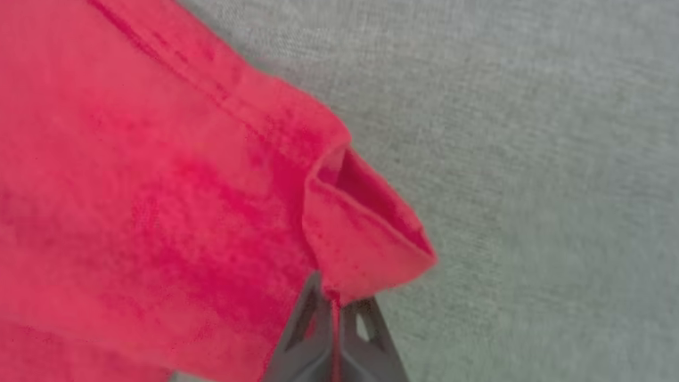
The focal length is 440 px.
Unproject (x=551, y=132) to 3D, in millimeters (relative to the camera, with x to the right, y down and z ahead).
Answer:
(72, -20, 154)

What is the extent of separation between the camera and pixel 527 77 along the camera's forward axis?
0.523 ft

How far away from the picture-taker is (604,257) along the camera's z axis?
0.14 meters

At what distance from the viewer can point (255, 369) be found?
13.8cm

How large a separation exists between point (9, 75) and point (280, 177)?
102 mm

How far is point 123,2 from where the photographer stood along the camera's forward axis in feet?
0.52

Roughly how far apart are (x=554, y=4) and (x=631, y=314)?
111 mm

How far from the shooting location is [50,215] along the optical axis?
146 mm

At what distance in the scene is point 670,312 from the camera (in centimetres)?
13.8

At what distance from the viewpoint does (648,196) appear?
0.481 feet

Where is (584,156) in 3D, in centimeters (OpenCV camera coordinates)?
(8.2, -1.2, 15.1)

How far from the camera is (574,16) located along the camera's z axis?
0.16 metres

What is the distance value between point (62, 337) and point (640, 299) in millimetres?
193

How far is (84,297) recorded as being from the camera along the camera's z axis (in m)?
0.14

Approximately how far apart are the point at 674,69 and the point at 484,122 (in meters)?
0.07

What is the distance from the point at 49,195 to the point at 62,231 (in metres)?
0.01

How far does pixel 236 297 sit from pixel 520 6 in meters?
0.14

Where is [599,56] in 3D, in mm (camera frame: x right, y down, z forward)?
(90, -46, 159)
